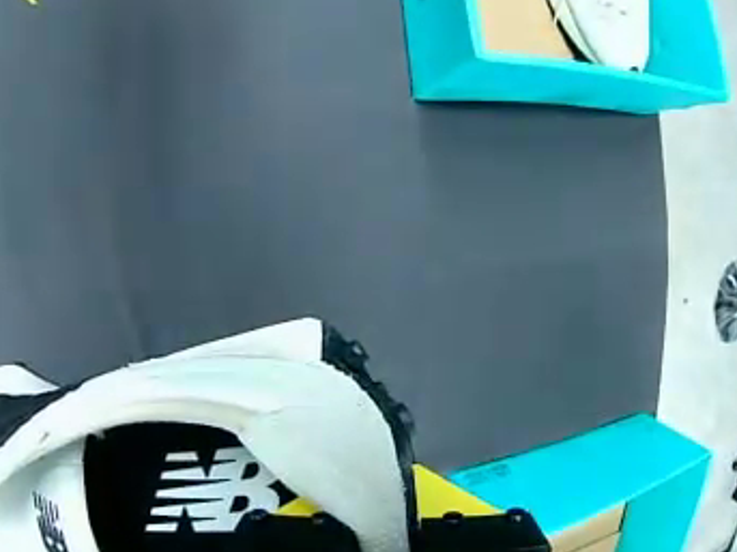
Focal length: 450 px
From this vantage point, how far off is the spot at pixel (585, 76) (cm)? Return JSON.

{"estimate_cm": 30.7}

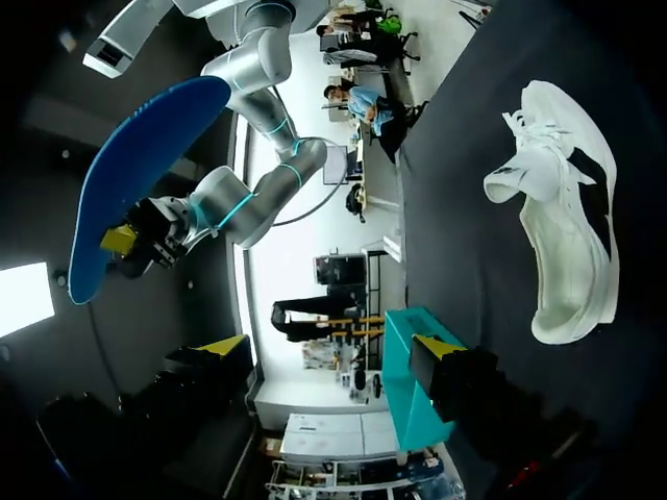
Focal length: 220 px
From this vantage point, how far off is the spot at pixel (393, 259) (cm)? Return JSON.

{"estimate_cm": 321.8}

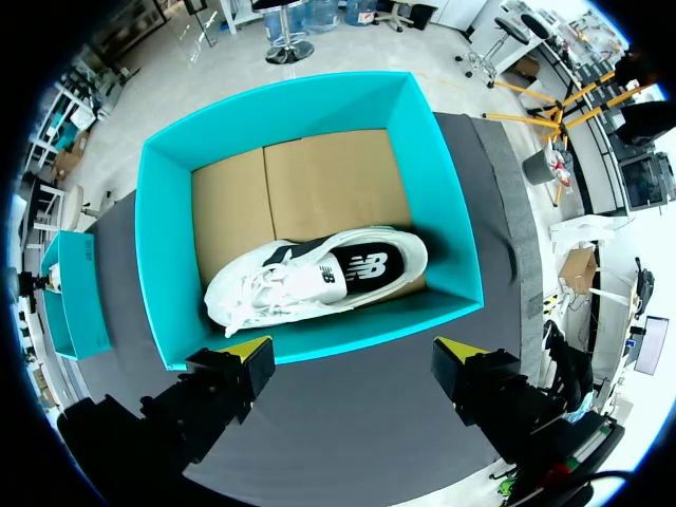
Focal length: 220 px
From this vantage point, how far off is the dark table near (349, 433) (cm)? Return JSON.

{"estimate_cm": 32.5}

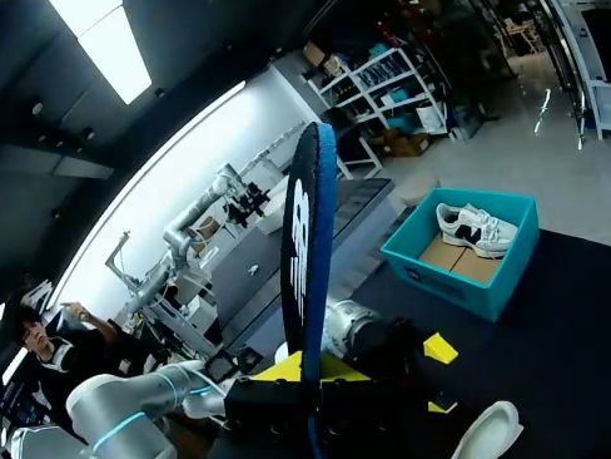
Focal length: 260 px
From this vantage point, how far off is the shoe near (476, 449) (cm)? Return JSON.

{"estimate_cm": 24.5}

